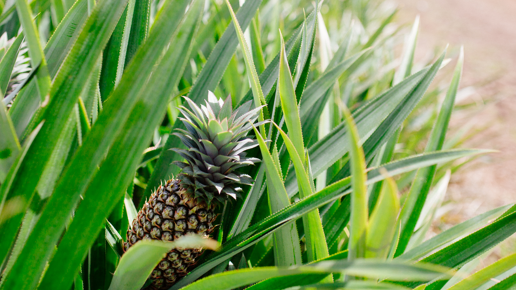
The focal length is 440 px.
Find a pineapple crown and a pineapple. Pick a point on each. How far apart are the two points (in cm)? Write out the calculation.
Pineapple crown: at (216, 148), depth ≈ 53.8 cm
Pineapple: at (196, 184), depth ≈ 53.1 cm
Gap in the image plane ≈ 4.8 cm
Depth gap = 53.8 - 53.1 = 0.7 cm
Straight-line distance = √(gap in the image plane² + depth gap²) = √(4.8² + 0.7²) = 4.9 cm
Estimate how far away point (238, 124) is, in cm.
54.0
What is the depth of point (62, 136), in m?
0.43
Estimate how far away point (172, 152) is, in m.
0.65
